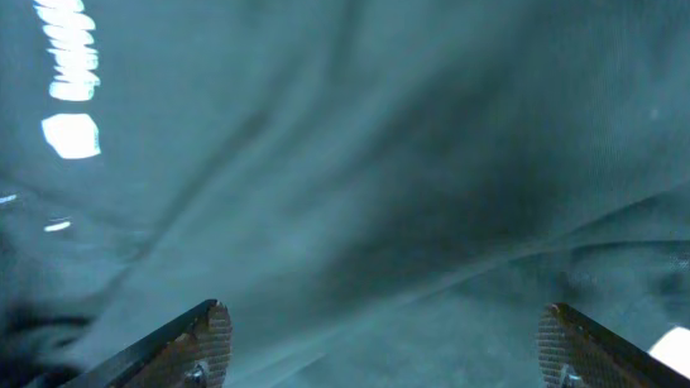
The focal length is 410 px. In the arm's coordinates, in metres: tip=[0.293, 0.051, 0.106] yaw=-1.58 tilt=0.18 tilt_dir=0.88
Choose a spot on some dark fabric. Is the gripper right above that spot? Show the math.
Dark fabric: pixel (439, 138)
Where the gripper would land: (416, 172)
Offset right in the picture ≈ 0.010 m
Offset up in the picture ≈ 0.018 m
Picture right, in the arm's axes = (cos(yaw), sin(yaw)) = (cos(-1.58), sin(-1.58)) = (-0.009, -1.000)
Picture up, in the arm's axes = (-sin(yaw), cos(yaw)) = (1.000, -0.009)
Move = offset right * picture right + offset up * picture up = 0.010 * (-0.009, -1.000) + 0.018 * (1.000, -0.009) = (0.018, -0.010) m
Goal = tip + move = (0.293, 0.051) + (0.018, -0.010) = (0.311, 0.041) m
Distance to move = sqrt(0.018^2 + (-0.010)^2) = 0.021 m
Lined up (within 0.02 m)? 0.021 >= 0.02, so no
